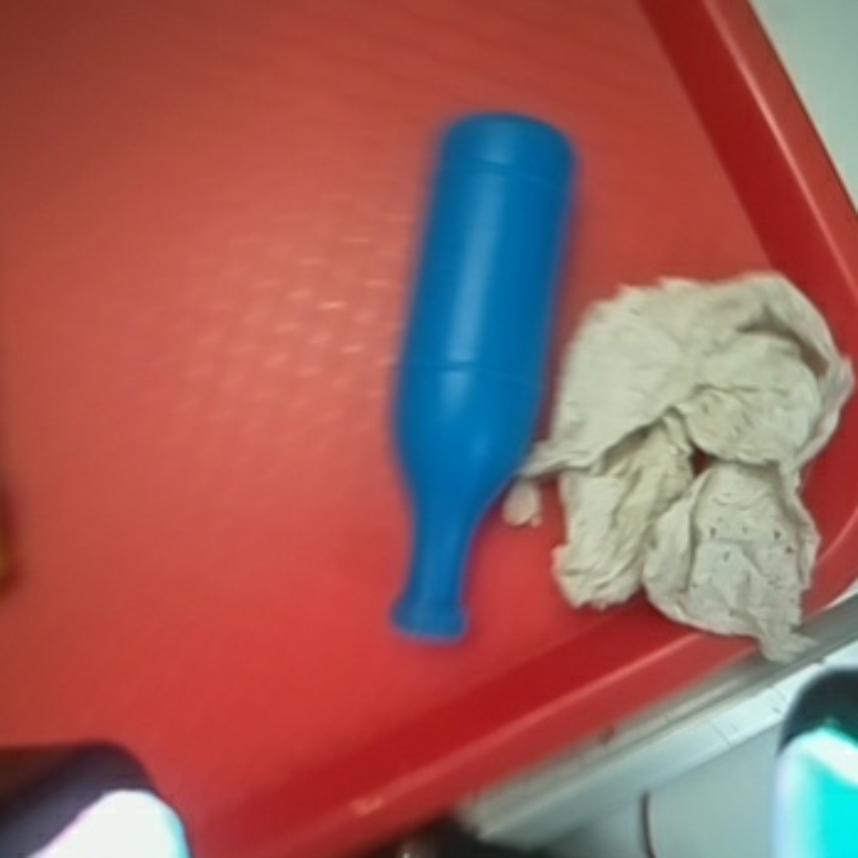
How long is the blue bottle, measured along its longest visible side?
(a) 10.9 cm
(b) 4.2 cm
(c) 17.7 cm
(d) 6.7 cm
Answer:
(a) 10.9 cm
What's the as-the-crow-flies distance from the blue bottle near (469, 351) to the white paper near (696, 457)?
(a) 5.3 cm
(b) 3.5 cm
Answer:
(a) 5.3 cm
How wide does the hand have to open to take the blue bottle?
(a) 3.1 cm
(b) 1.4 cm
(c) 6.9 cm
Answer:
(a) 3.1 cm
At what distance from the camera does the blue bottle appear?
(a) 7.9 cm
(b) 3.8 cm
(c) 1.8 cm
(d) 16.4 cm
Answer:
(d) 16.4 cm
